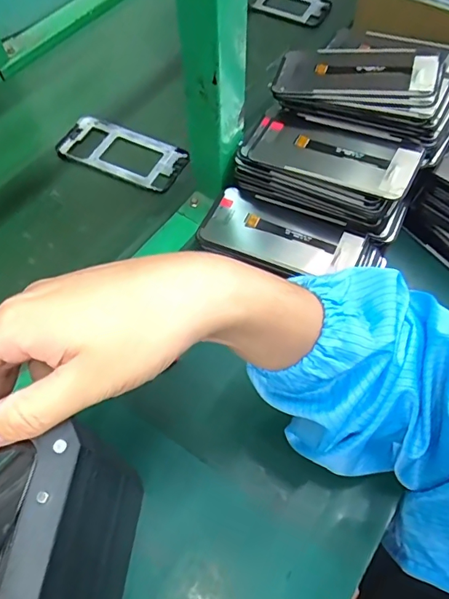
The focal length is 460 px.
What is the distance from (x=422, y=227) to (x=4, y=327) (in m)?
0.433

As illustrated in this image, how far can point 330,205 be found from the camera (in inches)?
17.65

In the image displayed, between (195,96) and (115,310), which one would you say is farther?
(195,96)

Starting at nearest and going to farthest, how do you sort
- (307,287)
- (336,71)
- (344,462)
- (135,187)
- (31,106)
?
(307,287) → (344,462) → (336,71) → (135,187) → (31,106)

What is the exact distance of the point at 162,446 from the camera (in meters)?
0.396

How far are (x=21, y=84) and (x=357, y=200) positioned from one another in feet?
1.796

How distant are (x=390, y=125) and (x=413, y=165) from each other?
54 mm

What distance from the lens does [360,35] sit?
21.30 inches

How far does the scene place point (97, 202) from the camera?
55.0 centimetres

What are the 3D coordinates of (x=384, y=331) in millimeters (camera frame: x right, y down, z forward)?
(94, 19, 266)

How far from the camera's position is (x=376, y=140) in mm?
458

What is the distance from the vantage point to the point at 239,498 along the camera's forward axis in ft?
1.251

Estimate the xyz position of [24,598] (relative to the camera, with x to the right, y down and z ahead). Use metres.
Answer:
(-0.083, 0.124, 0.189)

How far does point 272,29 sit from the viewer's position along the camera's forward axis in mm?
738

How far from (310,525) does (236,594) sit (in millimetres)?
78

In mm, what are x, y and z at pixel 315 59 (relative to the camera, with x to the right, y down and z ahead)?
(96, -253, 488)

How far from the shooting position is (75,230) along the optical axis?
537 mm

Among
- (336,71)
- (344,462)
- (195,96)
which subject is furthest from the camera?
(336,71)

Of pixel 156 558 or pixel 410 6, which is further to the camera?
pixel 410 6

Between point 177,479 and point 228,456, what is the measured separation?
4.7 centimetres

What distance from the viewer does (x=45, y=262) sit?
513 mm

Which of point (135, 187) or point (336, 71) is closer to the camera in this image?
point (336, 71)

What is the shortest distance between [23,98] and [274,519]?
0.672 meters
